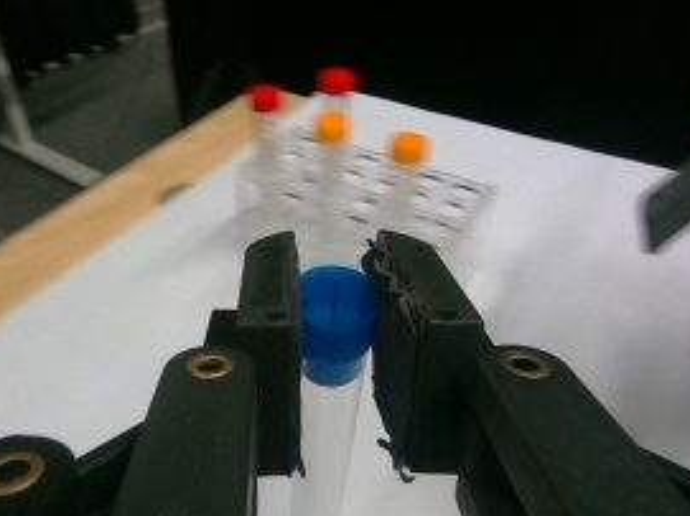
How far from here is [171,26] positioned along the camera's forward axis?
1.380m

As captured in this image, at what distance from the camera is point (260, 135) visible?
352 millimetres

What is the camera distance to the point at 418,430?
81 mm

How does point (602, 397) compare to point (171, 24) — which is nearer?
point (602, 397)

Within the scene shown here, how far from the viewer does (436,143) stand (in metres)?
0.558

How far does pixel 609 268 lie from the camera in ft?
1.408

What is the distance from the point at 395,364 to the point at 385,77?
1.174 meters

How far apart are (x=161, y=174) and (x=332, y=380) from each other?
477mm

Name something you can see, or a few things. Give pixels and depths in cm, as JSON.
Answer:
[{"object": "blue cap", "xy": [337, 313], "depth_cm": 9.3}]

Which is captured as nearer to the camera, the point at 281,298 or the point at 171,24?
the point at 281,298

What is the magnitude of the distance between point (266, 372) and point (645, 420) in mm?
318

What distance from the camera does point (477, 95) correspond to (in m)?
1.042

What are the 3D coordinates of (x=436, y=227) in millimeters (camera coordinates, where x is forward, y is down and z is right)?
(339, -18, 54)

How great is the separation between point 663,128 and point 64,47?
2.128 m

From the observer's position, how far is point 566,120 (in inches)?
37.28

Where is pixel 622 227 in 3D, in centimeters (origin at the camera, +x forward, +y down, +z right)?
(46.9, -2.4, 22.0)

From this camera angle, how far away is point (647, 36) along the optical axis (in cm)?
82.3

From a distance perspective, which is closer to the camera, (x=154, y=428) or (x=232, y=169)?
(x=154, y=428)
